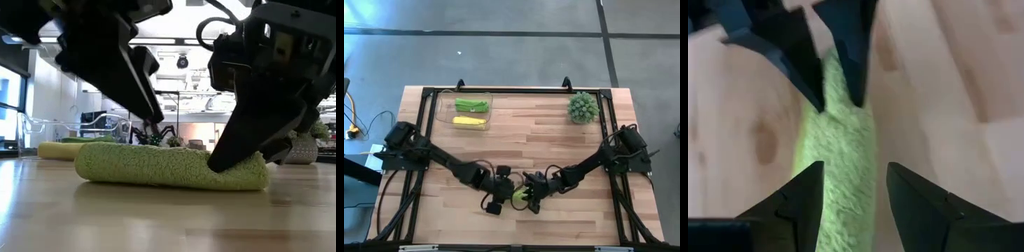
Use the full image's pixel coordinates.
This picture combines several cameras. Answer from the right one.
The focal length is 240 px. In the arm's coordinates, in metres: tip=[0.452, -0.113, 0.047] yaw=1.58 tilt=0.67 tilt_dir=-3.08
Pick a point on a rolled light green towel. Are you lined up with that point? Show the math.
Rolled light green towel: pixel (835, 155)
Spot straight below the gripper: (858, 178)
Gap right in the image ≈ -0.012 m
Gap up in the image ≈ 0.013 m
Image right, in the arm's axes = (cos(yaw), sin(yaw)) = (cos(1.58), sin(1.58)) = (-0.009, 1.000)
Image up, in the arm's axes = (-sin(yaw), cos(yaw)) = (-1.000, -0.009)
Move = gap right × image right + gap up × image up = -0.012 × (-0.009, 1.000) + 0.013 × (-1.000, -0.009) = (-0.013, -0.012) m
New position = tip + move = (0.452, -0.113) + (-0.013, -0.012) = (0.439, -0.125) m
Length of the move = √((-0.013)² + (-0.012)²) = 0.018 m
Lined up (within 0.02 m)? 0.018 < 0.02, so yes
